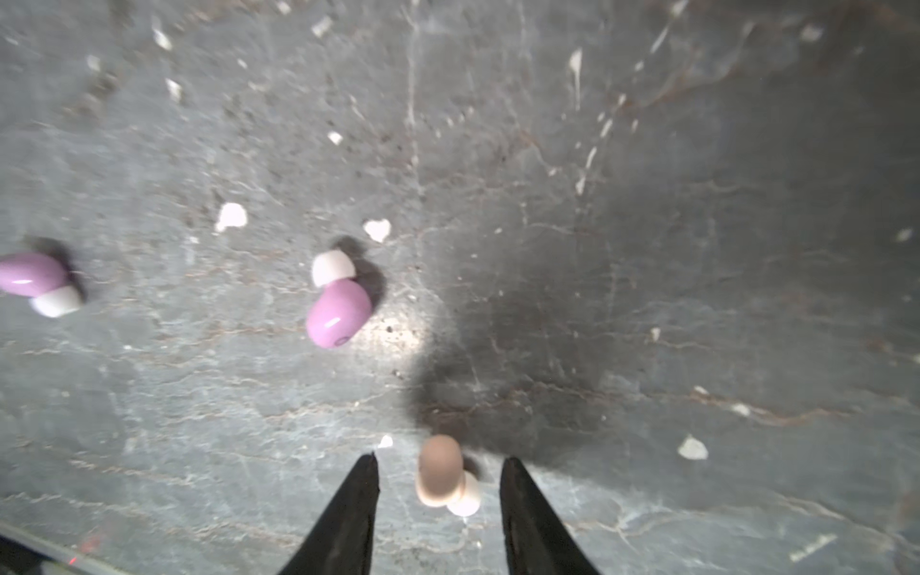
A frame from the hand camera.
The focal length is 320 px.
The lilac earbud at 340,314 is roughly 14 mm across.
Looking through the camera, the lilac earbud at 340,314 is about 92 mm away.
